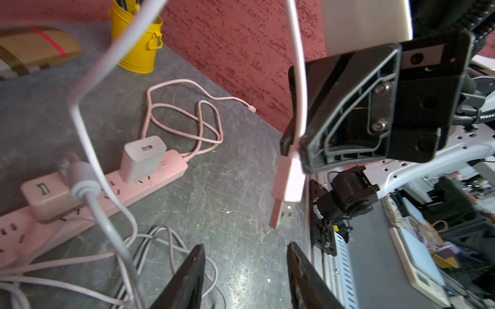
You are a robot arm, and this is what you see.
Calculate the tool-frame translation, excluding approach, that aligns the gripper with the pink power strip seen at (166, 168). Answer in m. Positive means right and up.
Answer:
[-0.130, -0.062]
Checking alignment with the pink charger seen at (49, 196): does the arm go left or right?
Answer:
left
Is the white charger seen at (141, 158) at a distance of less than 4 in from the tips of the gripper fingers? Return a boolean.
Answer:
False
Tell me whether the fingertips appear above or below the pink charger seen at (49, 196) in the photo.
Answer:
Below
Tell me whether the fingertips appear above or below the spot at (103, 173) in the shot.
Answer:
Below
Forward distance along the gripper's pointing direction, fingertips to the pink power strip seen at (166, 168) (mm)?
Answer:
182
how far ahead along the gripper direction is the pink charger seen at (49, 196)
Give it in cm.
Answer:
6.3
